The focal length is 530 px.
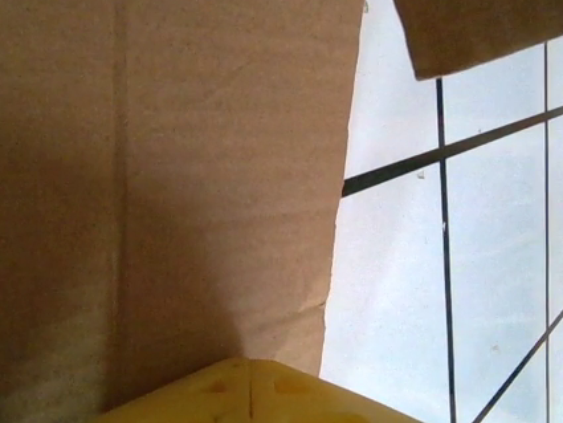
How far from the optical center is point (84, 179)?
0.243ft

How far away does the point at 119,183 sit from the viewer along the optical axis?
0.079 m

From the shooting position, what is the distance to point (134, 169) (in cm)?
8.0

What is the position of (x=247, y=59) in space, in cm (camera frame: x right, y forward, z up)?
(-0.6, 9.7, 2.8)

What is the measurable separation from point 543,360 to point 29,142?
0.254 meters

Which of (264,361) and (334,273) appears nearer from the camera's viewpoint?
(264,361)

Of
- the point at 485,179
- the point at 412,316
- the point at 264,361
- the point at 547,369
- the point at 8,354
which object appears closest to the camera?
the point at 8,354

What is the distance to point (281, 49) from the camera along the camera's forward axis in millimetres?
104

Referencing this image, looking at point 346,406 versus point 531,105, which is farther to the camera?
point 531,105

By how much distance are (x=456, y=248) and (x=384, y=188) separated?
1.92 inches

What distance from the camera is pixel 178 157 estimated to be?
8.7 cm

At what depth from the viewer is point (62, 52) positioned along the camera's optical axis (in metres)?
0.070

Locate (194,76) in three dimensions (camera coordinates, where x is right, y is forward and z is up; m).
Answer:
(-0.015, 0.088, 0.023)

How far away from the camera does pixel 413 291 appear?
0.503 ft

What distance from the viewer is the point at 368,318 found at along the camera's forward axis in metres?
0.136

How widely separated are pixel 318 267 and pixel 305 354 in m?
0.019

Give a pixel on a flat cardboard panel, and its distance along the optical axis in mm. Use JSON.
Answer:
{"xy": [80, 113], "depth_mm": 73}

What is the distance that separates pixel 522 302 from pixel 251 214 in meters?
0.166
